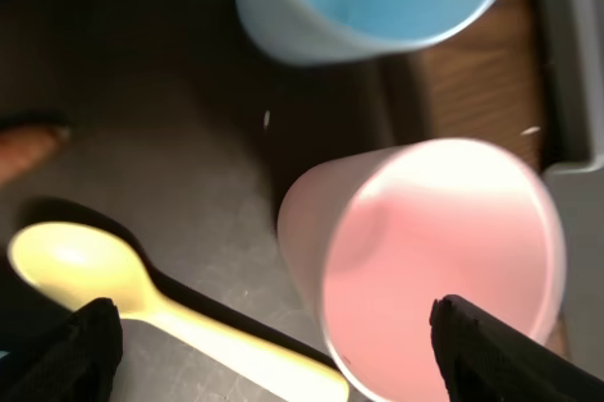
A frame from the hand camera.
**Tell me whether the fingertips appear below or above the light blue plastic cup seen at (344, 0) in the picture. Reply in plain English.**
In the picture, the fingertips are below the light blue plastic cup seen at (344, 0).

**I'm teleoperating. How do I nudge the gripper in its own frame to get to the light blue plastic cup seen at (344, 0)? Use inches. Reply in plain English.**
Getting the fingertips onto the light blue plastic cup seen at (344, 0) requires moving 1.3 inches right, 2.3 inches up and 5.0 inches forward.

